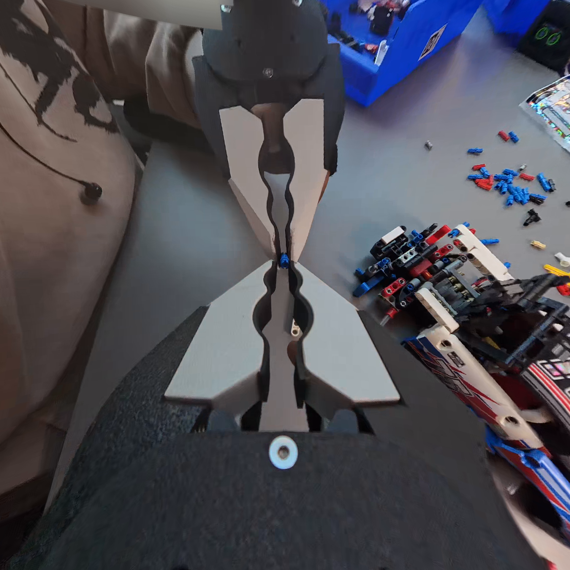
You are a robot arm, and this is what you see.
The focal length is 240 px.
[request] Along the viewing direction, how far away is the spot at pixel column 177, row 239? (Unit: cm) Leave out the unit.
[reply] 25.1
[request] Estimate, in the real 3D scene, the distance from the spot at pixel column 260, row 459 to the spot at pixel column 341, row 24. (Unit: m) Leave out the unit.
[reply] 0.557
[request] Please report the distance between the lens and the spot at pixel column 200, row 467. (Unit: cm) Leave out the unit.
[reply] 4.7
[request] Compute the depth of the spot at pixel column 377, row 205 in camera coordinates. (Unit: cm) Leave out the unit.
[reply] 27.6
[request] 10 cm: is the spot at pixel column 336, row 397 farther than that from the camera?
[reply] No
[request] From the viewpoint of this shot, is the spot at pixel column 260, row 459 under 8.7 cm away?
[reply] Yes
